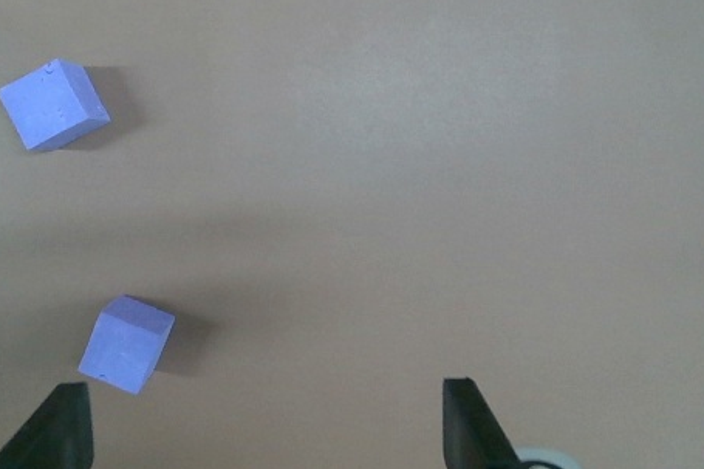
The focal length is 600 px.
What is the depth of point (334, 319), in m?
0.59
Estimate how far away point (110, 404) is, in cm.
59.6
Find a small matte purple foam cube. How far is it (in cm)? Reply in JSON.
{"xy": [130, 330], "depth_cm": 52.9}
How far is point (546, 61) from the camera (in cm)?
58.1
